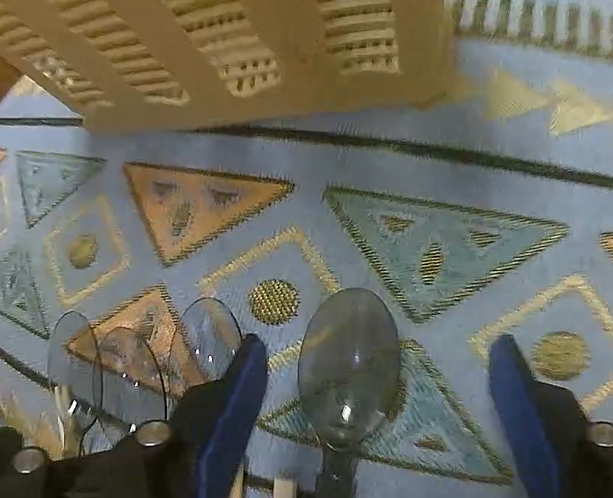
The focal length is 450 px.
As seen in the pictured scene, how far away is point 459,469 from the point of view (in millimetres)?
132

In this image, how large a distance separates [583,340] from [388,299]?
70 mm

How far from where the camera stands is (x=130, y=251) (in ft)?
0.628

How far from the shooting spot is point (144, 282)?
18.5 centimetres

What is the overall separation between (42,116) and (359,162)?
207 mm

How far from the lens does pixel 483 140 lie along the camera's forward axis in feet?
0.518

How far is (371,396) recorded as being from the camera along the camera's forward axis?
140 millimetres

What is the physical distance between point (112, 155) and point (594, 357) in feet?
0.745

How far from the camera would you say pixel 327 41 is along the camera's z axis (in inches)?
5.56

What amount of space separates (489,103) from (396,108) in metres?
0.037

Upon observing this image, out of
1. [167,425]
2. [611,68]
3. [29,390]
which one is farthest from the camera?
[29,390]

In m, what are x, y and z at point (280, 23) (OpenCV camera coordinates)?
(-0.011, -0.072, 0.133)

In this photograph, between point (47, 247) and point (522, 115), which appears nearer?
point (522, 115)

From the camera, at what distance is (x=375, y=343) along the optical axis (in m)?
0.144

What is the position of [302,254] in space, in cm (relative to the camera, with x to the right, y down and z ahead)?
(-0.1, 0.2, 16.7)

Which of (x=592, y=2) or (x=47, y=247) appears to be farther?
(x=47, y=247)

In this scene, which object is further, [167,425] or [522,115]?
[522,115]

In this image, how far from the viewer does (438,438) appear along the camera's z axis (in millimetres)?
136

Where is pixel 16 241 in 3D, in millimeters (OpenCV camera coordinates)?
(-167, -3, 220)

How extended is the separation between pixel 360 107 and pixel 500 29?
7.3 cm

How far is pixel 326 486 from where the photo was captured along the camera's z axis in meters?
0.142

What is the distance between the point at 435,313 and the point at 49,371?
0.180 meters

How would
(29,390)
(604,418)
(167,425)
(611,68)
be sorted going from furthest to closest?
(29,390), (611,68), (604,418), (167,425)
